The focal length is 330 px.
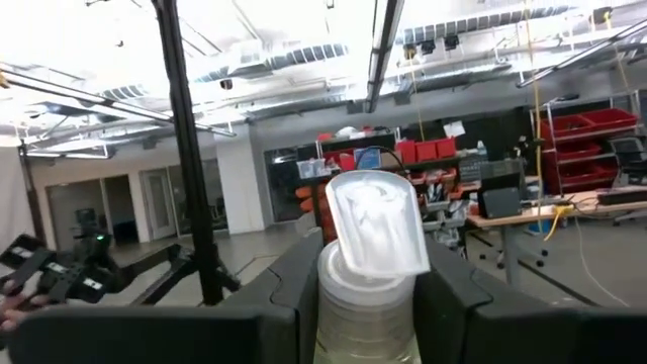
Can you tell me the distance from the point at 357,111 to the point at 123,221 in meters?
4.43

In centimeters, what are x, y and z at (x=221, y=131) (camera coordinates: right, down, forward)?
(-193.0, -96.5, 609.0)

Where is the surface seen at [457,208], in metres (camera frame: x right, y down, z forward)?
(0.951, 0.182, 2.325)

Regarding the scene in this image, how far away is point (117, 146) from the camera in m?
5.56

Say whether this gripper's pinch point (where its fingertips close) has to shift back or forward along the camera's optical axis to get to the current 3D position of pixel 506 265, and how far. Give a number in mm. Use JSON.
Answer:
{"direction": "forward", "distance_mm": 2591}

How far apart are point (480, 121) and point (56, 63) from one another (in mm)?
5549

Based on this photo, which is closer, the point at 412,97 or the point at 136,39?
the point at 136,39

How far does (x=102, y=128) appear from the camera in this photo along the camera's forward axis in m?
4.97

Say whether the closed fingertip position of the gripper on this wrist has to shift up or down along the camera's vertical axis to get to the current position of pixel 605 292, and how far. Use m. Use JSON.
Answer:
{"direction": "down", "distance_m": 0.854}

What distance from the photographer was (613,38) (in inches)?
168.48

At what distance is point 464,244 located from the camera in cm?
236.0

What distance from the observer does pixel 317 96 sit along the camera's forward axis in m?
5.07

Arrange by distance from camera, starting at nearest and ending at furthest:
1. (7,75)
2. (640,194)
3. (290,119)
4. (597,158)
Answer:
(640,194)
(7,75)
(597,158)
(290,119)

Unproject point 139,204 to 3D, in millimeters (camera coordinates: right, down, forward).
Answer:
(-3193, 367, 5548)

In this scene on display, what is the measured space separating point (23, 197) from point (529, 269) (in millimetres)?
4257

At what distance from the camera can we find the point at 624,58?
16.108ft

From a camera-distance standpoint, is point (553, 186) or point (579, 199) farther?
point (553, 186)

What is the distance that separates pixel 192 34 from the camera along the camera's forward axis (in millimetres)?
3691

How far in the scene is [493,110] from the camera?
200.86 inches

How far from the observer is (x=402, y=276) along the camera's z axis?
0.252 feet

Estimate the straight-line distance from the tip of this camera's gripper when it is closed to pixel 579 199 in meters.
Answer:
2.79

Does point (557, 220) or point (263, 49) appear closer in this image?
point (557, 220)

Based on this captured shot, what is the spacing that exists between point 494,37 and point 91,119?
19.689ft

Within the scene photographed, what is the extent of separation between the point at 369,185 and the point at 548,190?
216.18 inches

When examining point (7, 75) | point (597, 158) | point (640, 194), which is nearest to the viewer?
point (640, 194)

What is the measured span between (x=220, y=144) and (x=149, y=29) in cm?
288.6

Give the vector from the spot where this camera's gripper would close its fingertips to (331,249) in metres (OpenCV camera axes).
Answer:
(-0.009, -0.001, -0.024)
